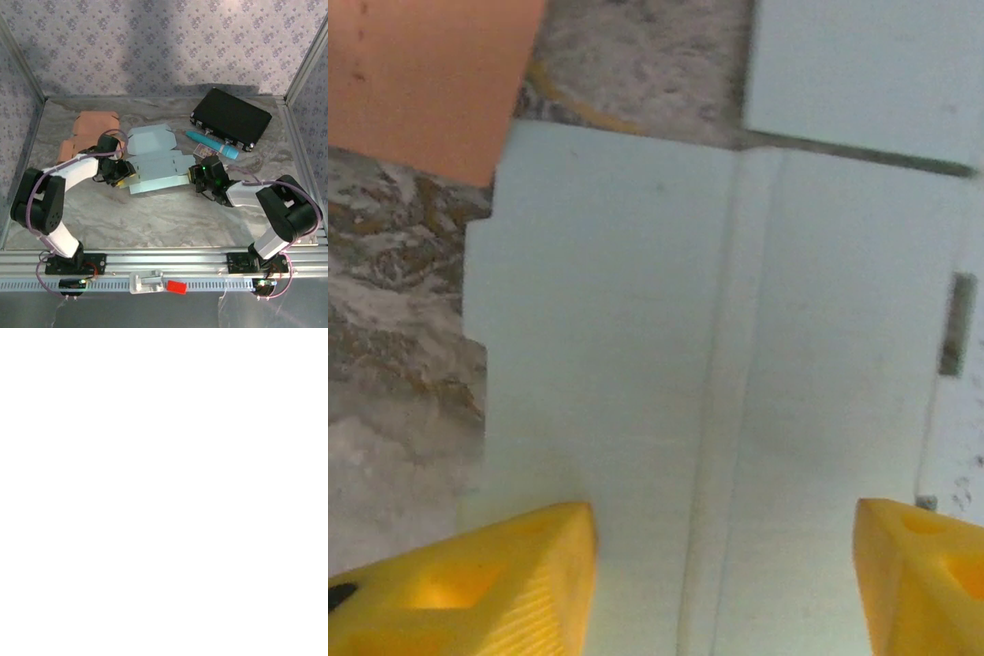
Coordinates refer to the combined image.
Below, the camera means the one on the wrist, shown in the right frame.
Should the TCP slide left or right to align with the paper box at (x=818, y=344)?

right

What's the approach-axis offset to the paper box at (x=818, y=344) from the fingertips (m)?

0.021

